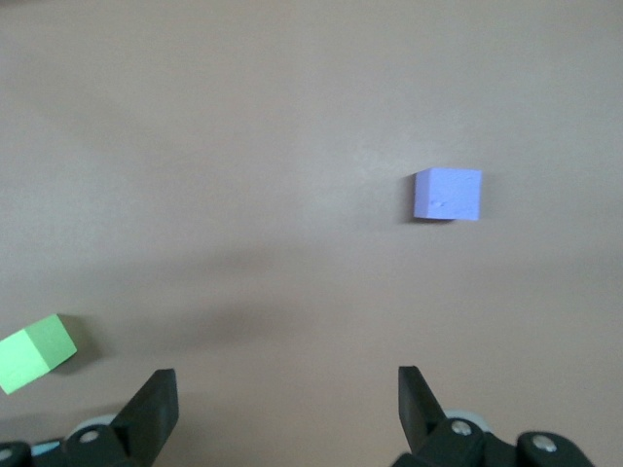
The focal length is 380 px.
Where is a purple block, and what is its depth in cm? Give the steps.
Position in the image: (446, 192)
Opposite edges: (414, 192), (479, 195)
Span in pixels = sqrt((479 - 414)^2 + (195 - 192)^2) = 65 px
True span: about 7.8 cm
Distance from the camera = focal length * true span / span in pixels = 380 * 7.8 / 65 = 45.6 cm
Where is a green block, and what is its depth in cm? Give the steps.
Position in the image: (31, 352)
Opposite edges: (18, 331), (42, 374)
Span in pixels = sqrt((42 - 18)^2 + (374 - 331)^2) = 49 px
True span: about 5.9 cm
Distance from the camera = focal length * true span / span in pixels = 380 * 5.9 / 49 = 45.8 cm
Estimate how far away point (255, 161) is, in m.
0.493
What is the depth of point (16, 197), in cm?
49.2
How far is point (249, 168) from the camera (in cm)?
49.4
